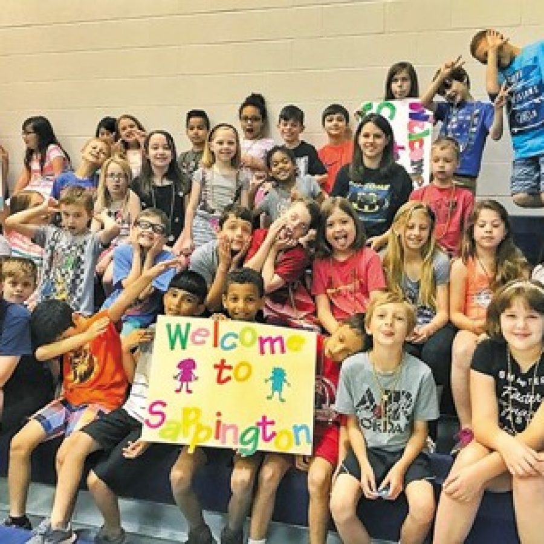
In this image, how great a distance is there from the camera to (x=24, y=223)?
135 inches

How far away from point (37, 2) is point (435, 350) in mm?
4756

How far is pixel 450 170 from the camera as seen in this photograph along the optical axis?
11.0ft

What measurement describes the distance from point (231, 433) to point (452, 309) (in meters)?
0.98

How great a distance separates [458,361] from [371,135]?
4.26 ft

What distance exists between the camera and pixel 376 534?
2.26m

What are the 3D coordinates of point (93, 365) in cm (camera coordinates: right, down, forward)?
(-67, 35, 267)

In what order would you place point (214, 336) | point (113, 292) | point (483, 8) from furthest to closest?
point (483, 8), point (113, 292), point (214, 336)

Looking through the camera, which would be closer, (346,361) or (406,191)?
(346,361)

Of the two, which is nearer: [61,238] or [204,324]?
[204,324]

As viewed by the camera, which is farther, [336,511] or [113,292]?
[113,292]

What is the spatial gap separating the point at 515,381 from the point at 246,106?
10.7 feet

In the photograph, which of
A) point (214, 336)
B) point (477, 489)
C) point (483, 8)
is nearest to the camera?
point (477, 489)

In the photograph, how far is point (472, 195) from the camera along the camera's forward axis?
133 inches

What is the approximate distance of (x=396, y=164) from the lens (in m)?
3.42

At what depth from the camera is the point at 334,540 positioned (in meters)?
2.38

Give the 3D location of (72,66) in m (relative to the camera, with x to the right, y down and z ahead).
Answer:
(-1.61, -1.66, 5.72)

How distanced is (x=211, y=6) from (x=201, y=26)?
0.51ft

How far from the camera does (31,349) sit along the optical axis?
2.68 metres

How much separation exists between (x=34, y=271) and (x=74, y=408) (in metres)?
0.59

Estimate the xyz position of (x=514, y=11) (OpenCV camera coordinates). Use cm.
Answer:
(149, -159, 434)

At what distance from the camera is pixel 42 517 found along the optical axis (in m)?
2.60

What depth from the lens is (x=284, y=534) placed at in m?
2.43
